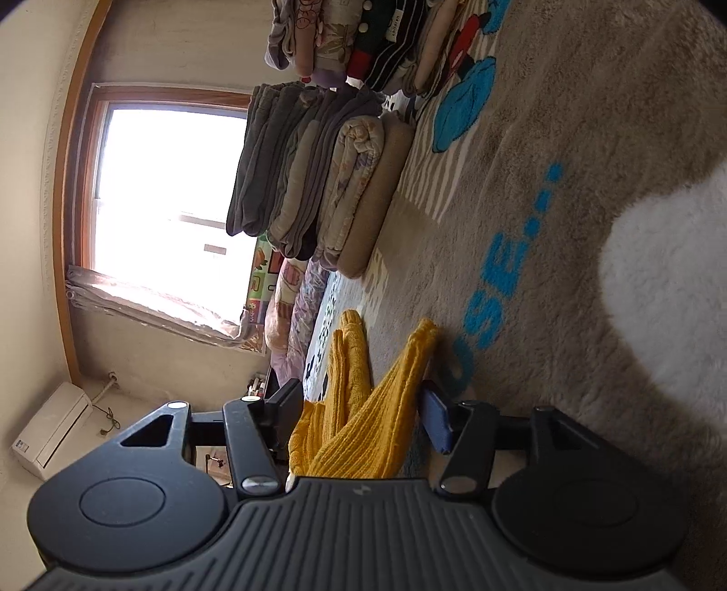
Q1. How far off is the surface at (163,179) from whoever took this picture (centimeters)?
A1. 177.8

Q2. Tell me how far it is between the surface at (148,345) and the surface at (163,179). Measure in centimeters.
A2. 119.6

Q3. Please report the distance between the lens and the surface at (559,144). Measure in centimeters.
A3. 10.7

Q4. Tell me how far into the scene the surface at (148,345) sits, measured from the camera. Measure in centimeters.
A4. 215.0

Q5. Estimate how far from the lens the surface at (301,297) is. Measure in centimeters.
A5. 151.6

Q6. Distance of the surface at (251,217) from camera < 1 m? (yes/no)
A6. Yes

